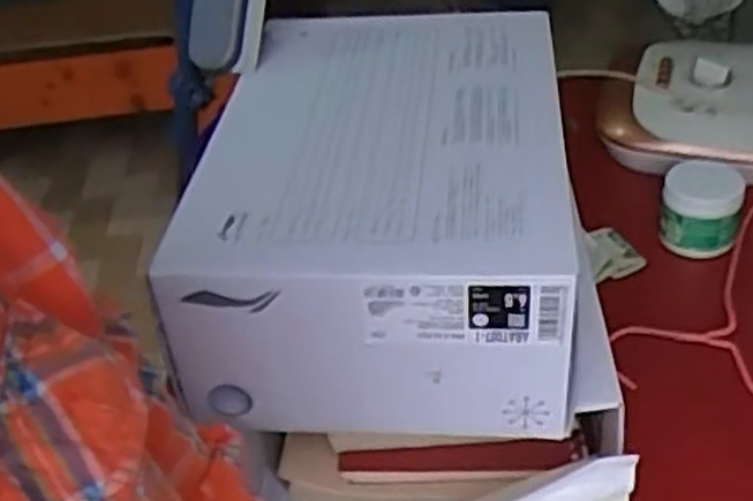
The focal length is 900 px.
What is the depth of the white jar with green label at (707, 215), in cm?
86.5
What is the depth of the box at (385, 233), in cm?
62.8
